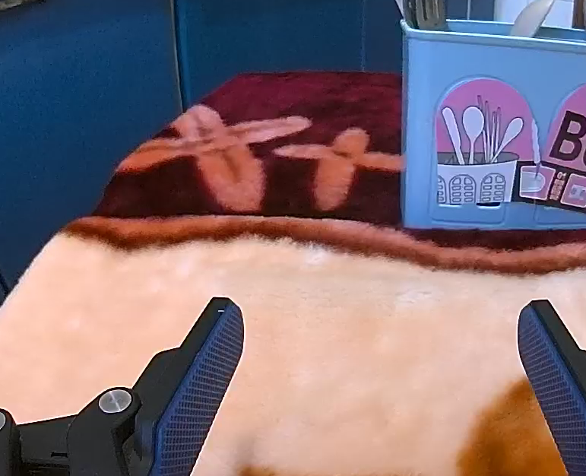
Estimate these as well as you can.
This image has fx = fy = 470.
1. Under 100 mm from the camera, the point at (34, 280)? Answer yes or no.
no
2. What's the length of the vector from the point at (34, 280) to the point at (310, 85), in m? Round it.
Just about 0.35 m.
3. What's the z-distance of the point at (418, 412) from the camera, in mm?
Estimated at 154 mm.
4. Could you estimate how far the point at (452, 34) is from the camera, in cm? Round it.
Somewhere near 20 cm.
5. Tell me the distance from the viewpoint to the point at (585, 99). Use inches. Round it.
About 8 in from the camera.
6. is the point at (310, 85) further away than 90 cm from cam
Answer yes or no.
no
